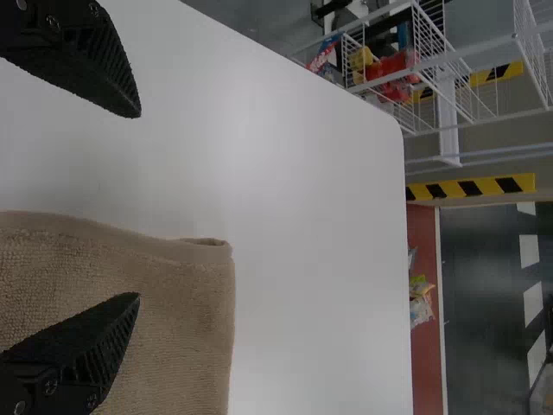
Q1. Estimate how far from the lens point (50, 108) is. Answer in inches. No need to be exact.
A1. Approximately 8 inches.

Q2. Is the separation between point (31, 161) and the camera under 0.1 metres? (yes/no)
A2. No.

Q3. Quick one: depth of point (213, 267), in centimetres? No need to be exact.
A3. Approximately 24 centimetres.

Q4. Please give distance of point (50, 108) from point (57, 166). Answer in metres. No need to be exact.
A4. Approximately 0.04 metres.

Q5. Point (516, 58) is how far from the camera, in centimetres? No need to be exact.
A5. Approximately 178 centimetres.

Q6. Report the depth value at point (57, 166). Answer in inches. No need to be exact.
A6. Approximately 9 inches.

